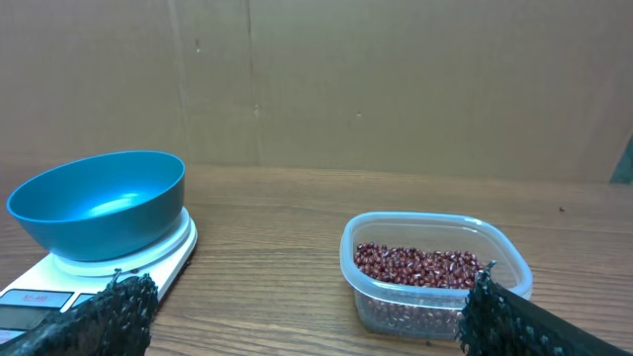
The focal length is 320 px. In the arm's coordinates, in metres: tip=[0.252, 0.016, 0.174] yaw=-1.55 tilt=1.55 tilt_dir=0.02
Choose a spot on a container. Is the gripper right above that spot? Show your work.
Container: at (406, 311)
Where the gripper would land: below the picture
Error right in the picture ≈ 0.075 m
Error up in the picture ≈ 0.117 m
Picture right, in the arm's axes = (cos(yaw), sin(yaw)) = (cos(-1.55), sin(-1.55)) = (0.021, -1.000)
Picture up, in the arm's axes = (-sin(yaw), cos(yaw)) = (1.000, 0.021)
Move = error right × picture right + error up × picture up = 0.075 × (0.021, -1.000) + 0.117 × (1.000, 0.021) = (0.119, -0.073) m
Target = tip + move = (0.252, 0.016) + (0.119, -0.073) = (0.371, -0.057) m
Length of the move = √(0.119² + (-0.073)²) = 0.140 m
Lined up (within 0.02 m)? 0.140 ≥ 0.02, so no
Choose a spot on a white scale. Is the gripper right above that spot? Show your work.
White scale: at (62, 281)
Where the gripper would land: below the picture
Error right in the picture ≈ -0.254 m
Error up in the picture ≈ 0.170 m
Picture right, in the arm's axes = (cos(yaw), sin(yaw)) = (cos(-1.55), sin(-1.55)) = (0.021, -1.000)
Picture up, in the arm's axes = (-sin(yaw), cos(yaw)) = (1.000, 0.021)
Move = error right × picture right + error up × picture up = -0.254 × (0.021, -1.000) + 0.170 × (1.000, 0.021) = (0.165, 0.258) m
Target = tip + move = (0.252, 0.016) + (0.165, 0.258) = (0.417, 0.274) m
Length of the move = √(0.165² + 0.258²) = 0.306 m
Lined up (within 0.02 m)? 0.306 ≥ 0.02, so no
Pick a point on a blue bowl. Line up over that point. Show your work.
Blue bowl: at (97, 207)
Where the gripper would land: below the picture
Error right in the picture ≈ -0.276 m
Error up in the picture ≈ 0.274 m
Picture right, in the arm's axes = (cos(yaw), sin(yaw)) = (cos(-1.55), sin(-1.55)) = (0.021, -1.000)
Picture up, in the arm's axes = (-sin(yaw), cos(yaw)) = (1.000, 0.021)
Move = error right × picture right + error up × picture up = -0.276 × (0.021, -1.000) + 0.274 × (1.000, 0.021) = (0.268, 0.282) m
Target = tip + move = (0.252, 0.016) + (0.268, 0.282) = (0.520, 0.298) m
Length of the move = √(0.268² + 0.282²) = 0.389 m
Lined up before the move (within 0.02 m)? 0.389 ≥ 0.02, so no
